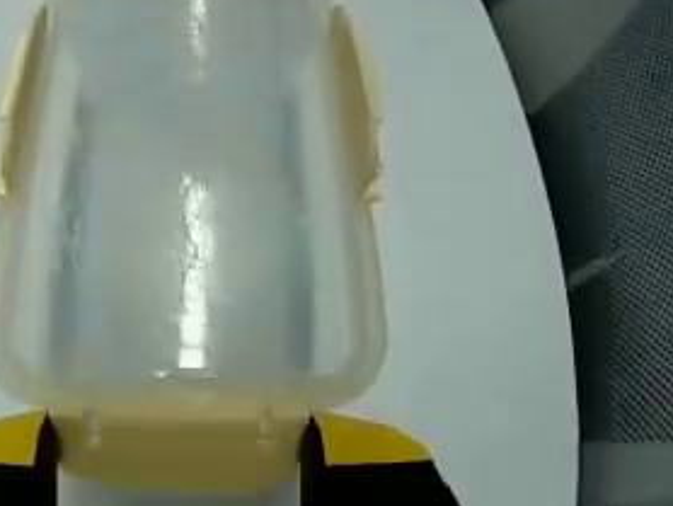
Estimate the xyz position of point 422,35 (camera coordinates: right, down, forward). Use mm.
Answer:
(61, -135, 307)

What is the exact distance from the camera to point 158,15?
0.19 m

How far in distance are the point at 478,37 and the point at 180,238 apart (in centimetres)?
25.0

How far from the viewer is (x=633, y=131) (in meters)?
0.29

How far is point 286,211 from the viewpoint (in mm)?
198

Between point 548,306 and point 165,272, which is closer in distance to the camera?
point 165,272

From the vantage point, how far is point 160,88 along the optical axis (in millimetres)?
189

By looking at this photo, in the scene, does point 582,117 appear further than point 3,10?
Yes

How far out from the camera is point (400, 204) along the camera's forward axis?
0.848 ft

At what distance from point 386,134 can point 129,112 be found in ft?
0.46

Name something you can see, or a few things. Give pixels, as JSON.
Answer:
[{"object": "clear plastic container", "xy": [182, 197]}]

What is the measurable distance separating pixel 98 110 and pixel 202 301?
3.40 inches

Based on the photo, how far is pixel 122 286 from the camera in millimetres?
175

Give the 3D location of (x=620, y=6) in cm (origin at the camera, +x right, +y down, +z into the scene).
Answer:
(21.3, -15.6, 29.1)

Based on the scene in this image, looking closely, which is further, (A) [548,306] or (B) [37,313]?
(A) [548,306]

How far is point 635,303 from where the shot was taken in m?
0.27

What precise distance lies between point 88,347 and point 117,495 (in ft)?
0.23

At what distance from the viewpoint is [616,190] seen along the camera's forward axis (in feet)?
0.97
